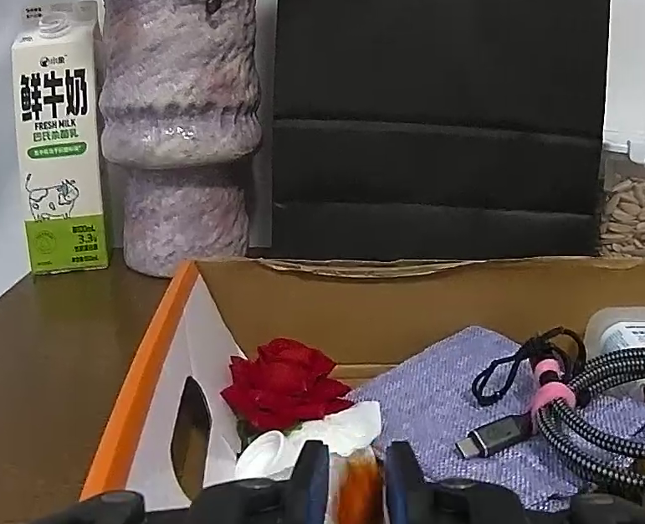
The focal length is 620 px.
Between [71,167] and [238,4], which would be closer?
[238,4]

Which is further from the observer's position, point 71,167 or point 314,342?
point 71,167

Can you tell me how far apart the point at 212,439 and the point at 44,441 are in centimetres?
10.4

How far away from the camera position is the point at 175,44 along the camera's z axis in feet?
1.406

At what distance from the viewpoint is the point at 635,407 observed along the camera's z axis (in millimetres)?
223

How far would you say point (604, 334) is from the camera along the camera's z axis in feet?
1.007

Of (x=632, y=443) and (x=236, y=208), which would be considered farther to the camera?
(x=236, y=208)

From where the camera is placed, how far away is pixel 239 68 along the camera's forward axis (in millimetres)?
464

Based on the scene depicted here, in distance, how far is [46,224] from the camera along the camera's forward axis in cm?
50.0

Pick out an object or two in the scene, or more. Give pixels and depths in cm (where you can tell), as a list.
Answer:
- purple cloth pouch [432, 403]: 27.4 cm
- black paper bag [440, 75]: 44.5 cm
- braided cable [631, 403]
- orange-rimmed cardboard box [139, 377]: 20.0 cm
- milk carton [59, 150]: 48.5 cm

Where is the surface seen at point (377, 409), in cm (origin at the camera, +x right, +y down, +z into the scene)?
(2.5, 6.6, 27.5)

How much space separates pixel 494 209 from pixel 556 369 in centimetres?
24.6

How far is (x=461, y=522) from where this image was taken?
0.302 feet

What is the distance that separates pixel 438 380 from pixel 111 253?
0.357m

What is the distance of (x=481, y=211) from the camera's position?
0.470 metres

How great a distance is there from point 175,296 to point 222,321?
2.25 inches

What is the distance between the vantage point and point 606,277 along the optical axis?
331mm

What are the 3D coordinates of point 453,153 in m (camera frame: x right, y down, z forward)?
(0.098, -0.082, 0.460)
